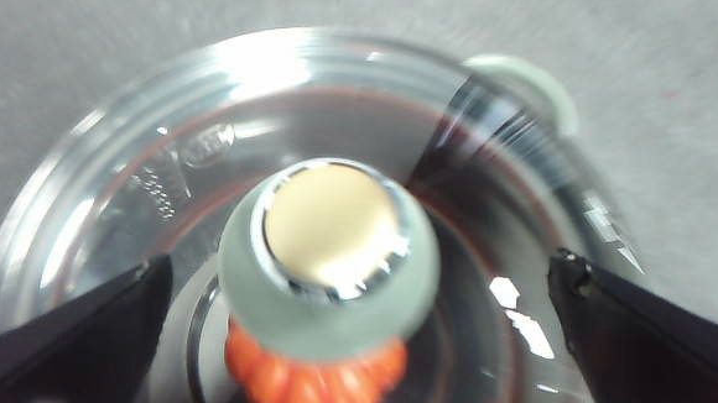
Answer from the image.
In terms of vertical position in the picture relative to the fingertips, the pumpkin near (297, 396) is further down.
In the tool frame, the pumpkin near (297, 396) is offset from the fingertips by 0.03 m left, 0.10 m down and 0.07 m forward.
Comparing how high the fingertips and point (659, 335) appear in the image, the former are higher.
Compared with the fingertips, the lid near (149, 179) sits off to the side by 0.09 m left.
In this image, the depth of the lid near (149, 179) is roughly 0.25 m.
